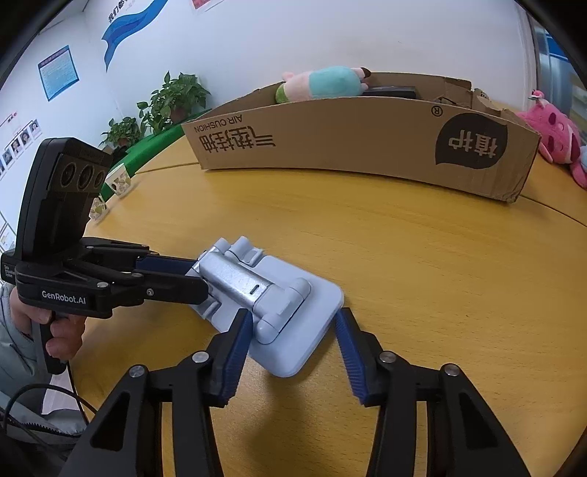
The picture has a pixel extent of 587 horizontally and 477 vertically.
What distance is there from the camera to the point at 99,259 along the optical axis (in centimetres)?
13.4

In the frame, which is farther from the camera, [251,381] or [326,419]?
[251,381]

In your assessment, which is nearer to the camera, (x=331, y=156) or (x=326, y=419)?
(x=326, y=419)

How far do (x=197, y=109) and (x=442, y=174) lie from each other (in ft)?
4.82

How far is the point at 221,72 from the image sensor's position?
899 millimetres

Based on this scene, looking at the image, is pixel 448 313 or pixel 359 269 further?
pixel 359 269

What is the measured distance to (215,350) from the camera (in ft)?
0.26

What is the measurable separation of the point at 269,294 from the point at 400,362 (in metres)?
0.08

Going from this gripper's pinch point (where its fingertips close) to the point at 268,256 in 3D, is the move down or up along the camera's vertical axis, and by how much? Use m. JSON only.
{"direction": "up", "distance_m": 0.035}

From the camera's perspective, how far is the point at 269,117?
0.669 feet

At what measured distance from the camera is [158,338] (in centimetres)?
14.8

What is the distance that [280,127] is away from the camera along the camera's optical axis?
21.1cm

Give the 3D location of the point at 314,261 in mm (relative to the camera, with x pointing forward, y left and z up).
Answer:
(162, -15, -5)

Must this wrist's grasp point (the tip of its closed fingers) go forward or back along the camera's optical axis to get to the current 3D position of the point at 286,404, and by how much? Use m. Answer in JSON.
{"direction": "back", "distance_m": 0.027}

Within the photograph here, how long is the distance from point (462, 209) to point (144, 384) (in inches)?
9.52

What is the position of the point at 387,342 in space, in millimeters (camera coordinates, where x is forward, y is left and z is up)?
(112, -52, -49)

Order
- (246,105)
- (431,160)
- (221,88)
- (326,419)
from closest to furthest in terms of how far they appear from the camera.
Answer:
(326,419) → (431,160) → (246,105) → (221,88)

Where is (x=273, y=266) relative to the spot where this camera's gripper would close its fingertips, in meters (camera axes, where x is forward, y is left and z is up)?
(0.016, 0.014, 0.029)

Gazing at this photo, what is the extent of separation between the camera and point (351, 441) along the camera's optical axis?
0.08 meters

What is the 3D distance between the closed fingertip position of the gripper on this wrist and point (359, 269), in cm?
5.4

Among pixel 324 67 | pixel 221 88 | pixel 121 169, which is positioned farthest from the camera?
pixel 221 88

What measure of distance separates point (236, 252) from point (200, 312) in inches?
1.93

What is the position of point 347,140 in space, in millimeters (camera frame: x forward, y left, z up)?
(191, -52, 109)

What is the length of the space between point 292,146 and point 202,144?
0.15 meters

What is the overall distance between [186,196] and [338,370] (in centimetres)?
29.6

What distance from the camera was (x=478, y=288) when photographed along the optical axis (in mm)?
112

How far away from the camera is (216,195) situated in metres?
0.27
